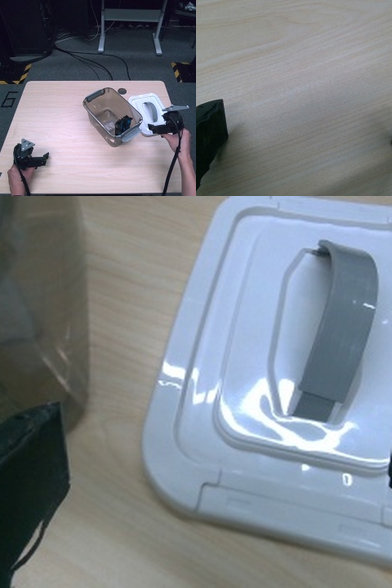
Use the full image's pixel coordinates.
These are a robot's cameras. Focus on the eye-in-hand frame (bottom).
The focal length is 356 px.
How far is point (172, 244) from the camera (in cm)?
26.4
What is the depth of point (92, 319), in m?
0.237
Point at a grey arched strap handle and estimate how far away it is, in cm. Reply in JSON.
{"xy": [340, 332], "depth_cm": 17.6}
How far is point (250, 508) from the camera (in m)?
0.172
